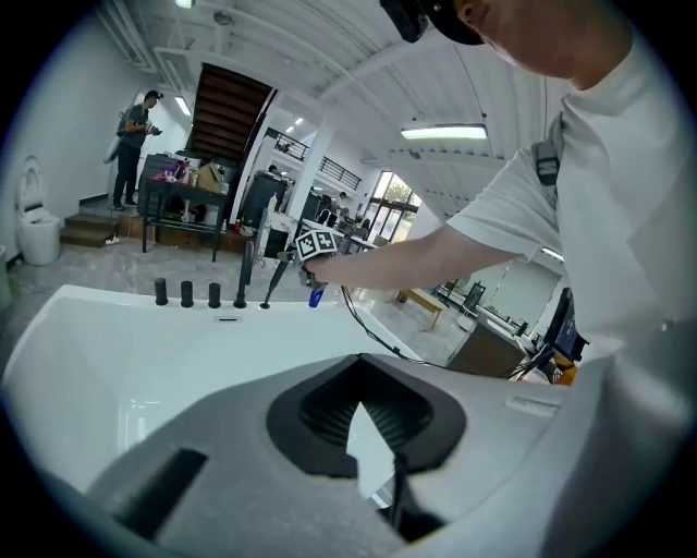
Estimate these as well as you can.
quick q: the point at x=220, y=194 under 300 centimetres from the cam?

yes

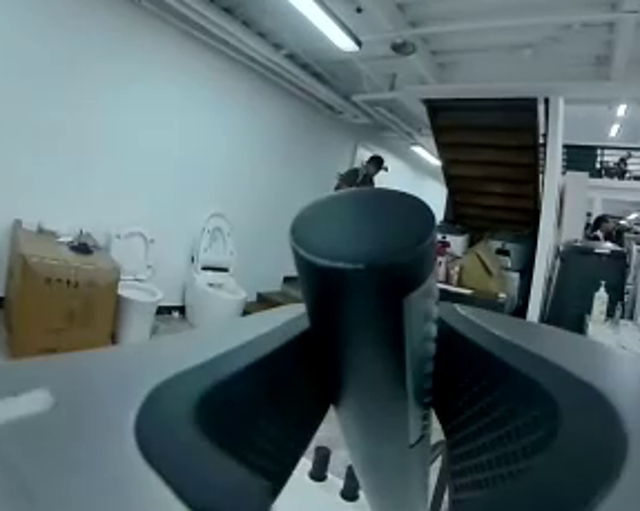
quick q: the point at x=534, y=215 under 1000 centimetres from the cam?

yes

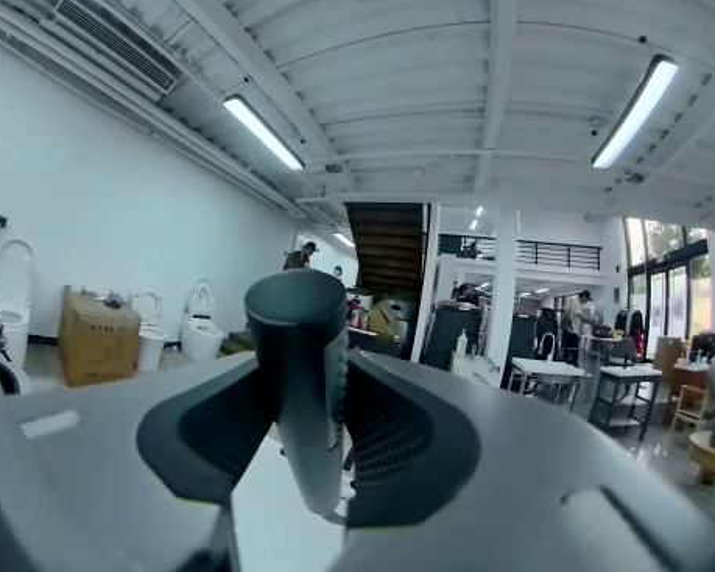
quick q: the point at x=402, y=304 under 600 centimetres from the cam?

yes

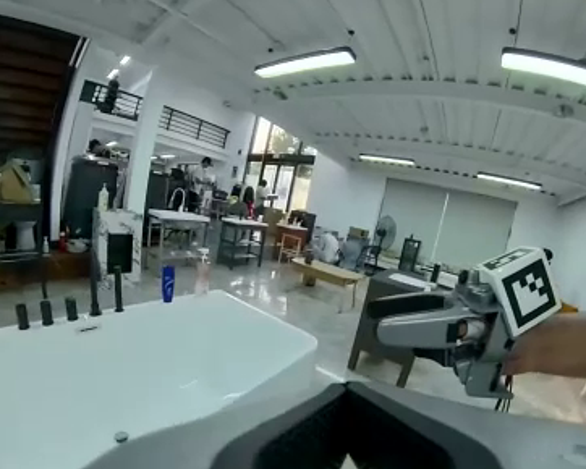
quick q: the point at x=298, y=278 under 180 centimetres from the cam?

no

